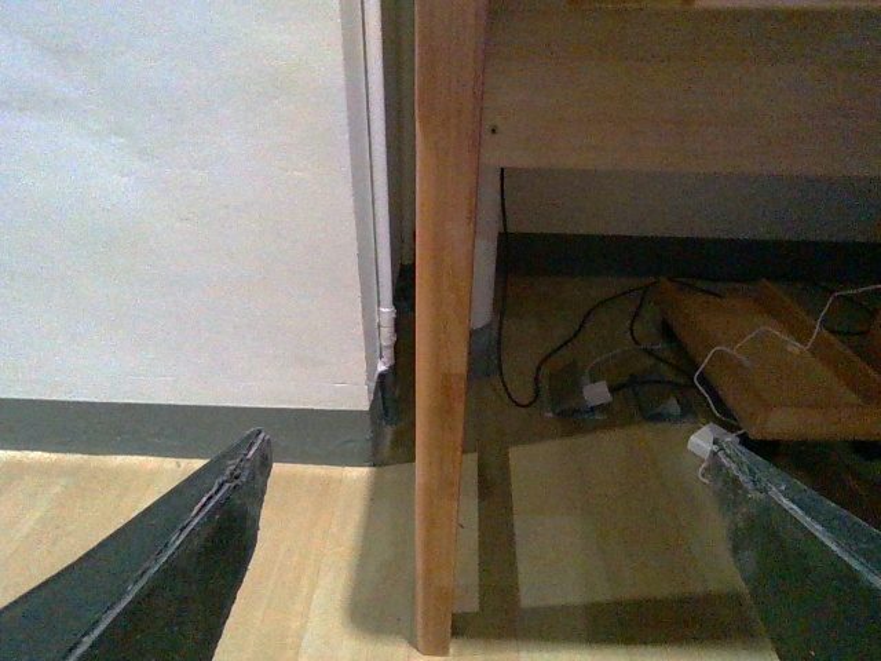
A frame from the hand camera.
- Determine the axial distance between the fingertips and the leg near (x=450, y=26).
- Approx. 0.263 metres
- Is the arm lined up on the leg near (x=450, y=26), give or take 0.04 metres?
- No
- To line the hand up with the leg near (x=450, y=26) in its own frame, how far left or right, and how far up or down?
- Left by 0.003 metres and up by 0.068 metres
